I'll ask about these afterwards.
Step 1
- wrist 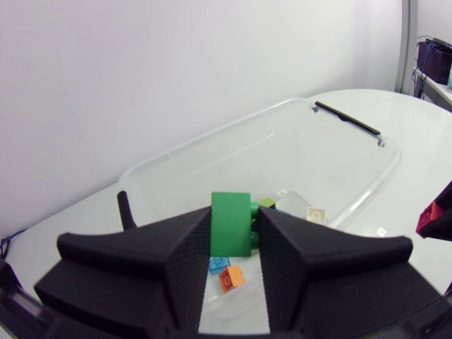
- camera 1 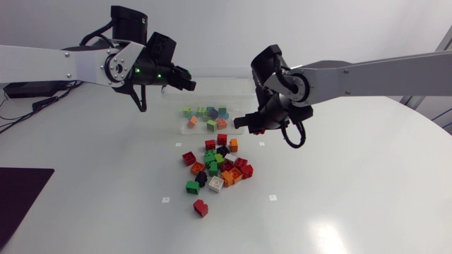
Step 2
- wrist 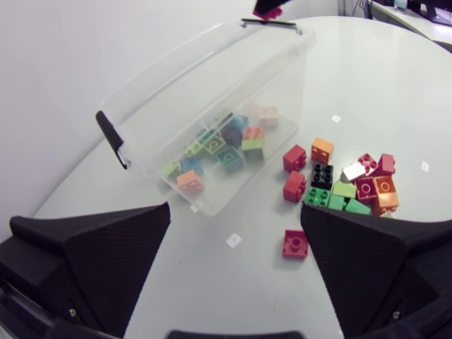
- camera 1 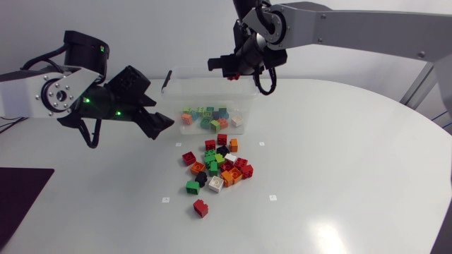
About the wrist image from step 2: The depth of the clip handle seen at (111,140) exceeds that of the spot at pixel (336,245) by 4.5 inches.
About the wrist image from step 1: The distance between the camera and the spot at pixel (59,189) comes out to 17.3 inches.
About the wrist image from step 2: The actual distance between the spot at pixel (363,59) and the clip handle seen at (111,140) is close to 24.1 inches.
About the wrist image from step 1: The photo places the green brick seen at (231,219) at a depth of 3.9 inches.
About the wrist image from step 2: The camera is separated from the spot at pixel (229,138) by 9.0 inches.
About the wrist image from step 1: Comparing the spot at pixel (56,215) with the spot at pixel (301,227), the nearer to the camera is the spot at pixel (301,227).
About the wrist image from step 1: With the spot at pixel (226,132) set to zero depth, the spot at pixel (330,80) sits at 17.5 inches.
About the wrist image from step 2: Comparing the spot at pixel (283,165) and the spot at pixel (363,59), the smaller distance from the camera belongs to the spot at pixel (283,165).
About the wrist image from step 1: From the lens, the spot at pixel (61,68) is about 12.1 inches away.
